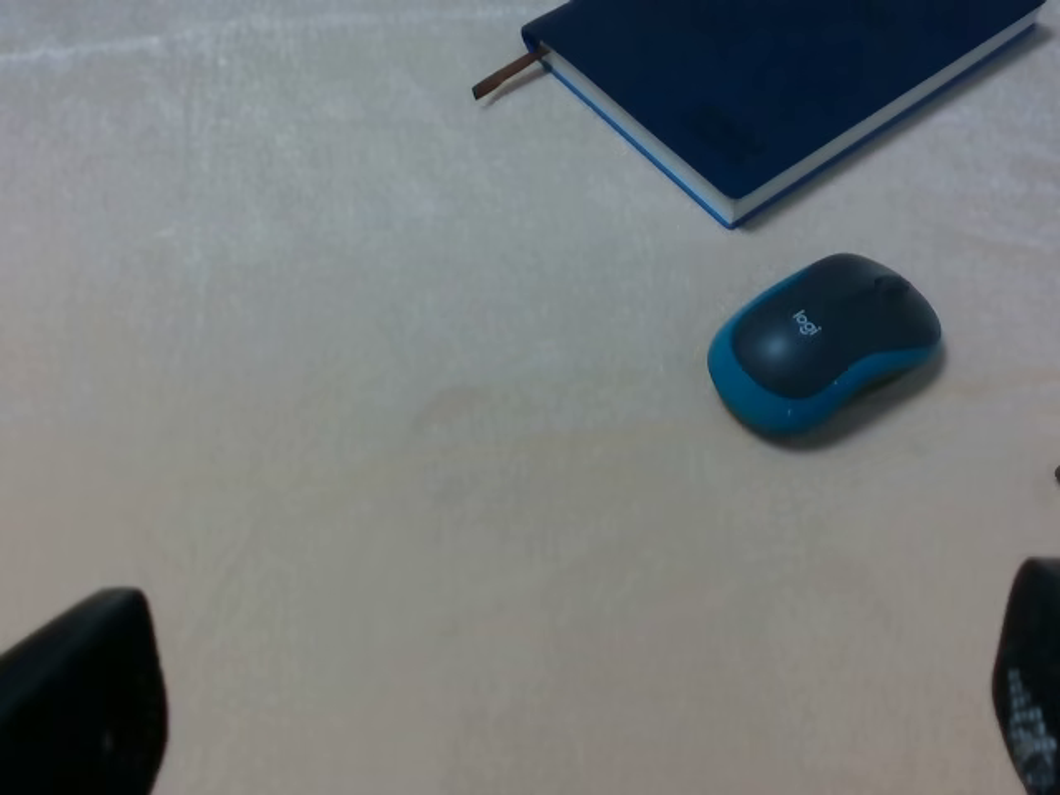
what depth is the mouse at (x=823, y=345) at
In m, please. About 0.379 m.
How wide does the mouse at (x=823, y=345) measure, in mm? I'd put it at 55 mm.
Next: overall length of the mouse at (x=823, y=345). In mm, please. It's 87 mm long.
